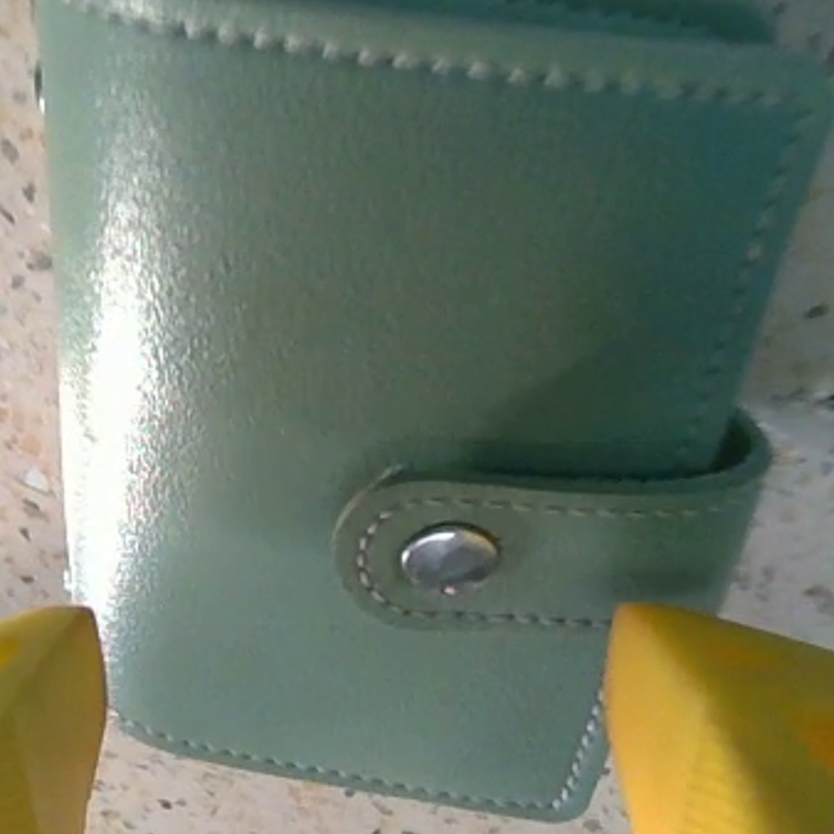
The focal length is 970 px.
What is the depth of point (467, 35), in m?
0.08
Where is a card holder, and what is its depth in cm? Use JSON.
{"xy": [420, 235], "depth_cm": 8.4}
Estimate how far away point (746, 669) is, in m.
0.07
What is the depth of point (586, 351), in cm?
8.8
